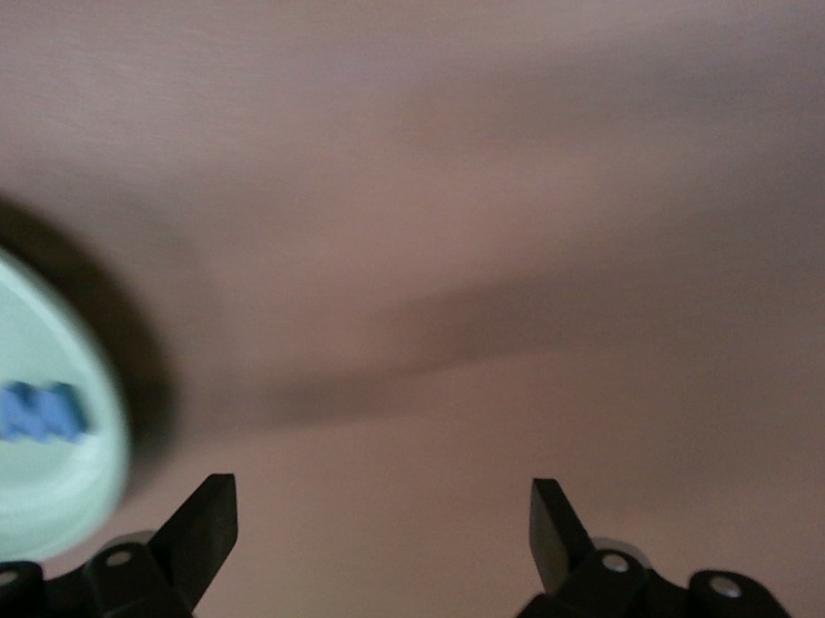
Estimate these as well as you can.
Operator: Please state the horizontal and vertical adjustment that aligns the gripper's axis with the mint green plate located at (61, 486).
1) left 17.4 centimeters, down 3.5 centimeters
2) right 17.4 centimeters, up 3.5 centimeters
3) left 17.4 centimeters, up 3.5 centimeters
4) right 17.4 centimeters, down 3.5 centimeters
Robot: 1) left 17.4 centimeters, down 3.5 centimeters
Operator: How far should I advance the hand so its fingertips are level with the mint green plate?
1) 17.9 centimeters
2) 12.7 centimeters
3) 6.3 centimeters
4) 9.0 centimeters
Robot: 4) 9.0 centimeters
